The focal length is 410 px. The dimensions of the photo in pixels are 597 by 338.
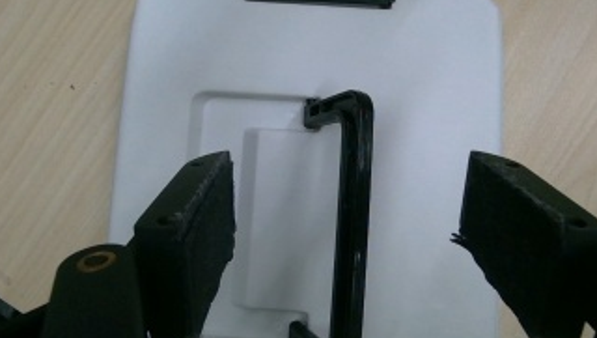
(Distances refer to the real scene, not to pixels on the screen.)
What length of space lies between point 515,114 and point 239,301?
16.6 cm

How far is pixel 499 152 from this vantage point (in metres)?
0.181

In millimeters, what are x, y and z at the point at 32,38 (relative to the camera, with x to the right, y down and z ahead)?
(-143, -71, 220)

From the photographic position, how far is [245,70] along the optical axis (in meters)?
0.187

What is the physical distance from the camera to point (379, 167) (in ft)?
0.598

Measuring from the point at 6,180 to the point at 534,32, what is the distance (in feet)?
0.951

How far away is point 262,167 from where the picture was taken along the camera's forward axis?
0.186 metres

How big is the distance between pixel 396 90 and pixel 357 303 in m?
0.097

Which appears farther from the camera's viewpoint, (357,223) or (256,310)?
(256,310)

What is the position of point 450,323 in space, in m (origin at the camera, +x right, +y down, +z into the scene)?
(0.067, 0.068, 0.178)

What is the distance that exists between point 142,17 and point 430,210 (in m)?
0.160

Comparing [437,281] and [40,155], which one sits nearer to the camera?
[437,281]

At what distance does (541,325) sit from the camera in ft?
0.238

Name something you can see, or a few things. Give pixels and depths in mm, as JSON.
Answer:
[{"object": "lid handle", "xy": [347, 210], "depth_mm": 142}]

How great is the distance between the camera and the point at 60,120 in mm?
218

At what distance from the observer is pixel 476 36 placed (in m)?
0.183

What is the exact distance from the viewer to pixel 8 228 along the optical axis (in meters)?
0.217

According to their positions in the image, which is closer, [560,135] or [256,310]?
[256,310]
